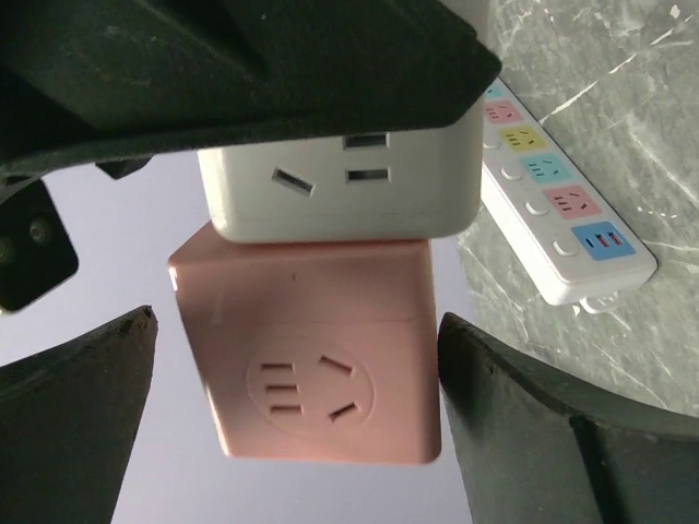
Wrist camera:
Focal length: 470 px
Operator: What's the camera's distance to the spot at (157,445) (inches)? Just the number.
Robot: 26.0
Operator: What distance separates the pink cube adapter at (314,349) from the camera (inches)? Just the number.
Robot: 4.2
Operator: how far away is the spot at (464,404) from the camera in this shot
Use inches. Just the number.
Robot: 4.8
Operator: Estimate the distance from the camera to the spot at (87,285). Use inches. Just the number.
Robot: 25.8
Operator: Estimate the distance that separates the spot at (532,265) and the pink cube adapter at (314,349). Use inches. Just the number.
Robot: 11.7
Operator: Tell me the distance from the camera to the spot at (232,424). Use inches. Just the number.
Robot: 4.6
